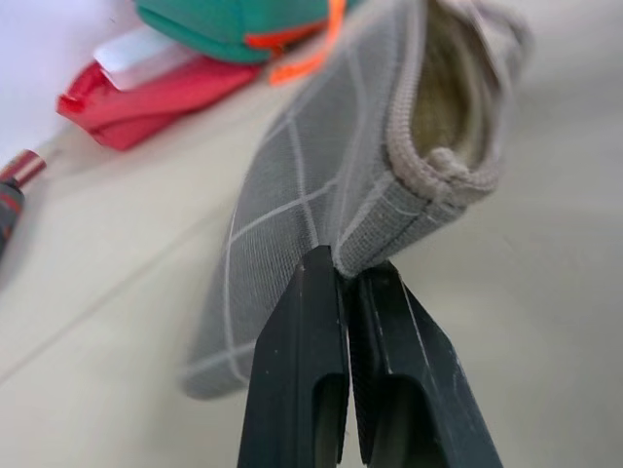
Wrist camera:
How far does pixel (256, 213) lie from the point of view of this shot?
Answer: 14.2 cm
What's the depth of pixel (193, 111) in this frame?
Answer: 37.9 cm
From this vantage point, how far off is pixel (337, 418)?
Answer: 6.1 cm
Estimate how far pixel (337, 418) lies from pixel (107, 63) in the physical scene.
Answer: 41.1 cm
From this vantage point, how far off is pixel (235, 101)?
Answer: 35.9 cm
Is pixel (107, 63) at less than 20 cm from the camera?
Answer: no
